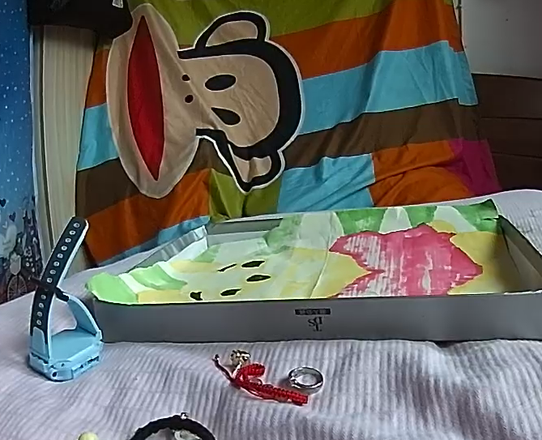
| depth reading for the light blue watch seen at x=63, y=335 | 13.0 inches |
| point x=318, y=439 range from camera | 8.3 inches |
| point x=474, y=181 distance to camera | 57.1 inches |
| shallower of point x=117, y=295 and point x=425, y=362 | point x=425, y=362 |
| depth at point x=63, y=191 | 57.4 inches |
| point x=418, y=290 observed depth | 15.1 inches |
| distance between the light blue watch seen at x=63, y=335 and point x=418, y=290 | 10.8 inches |
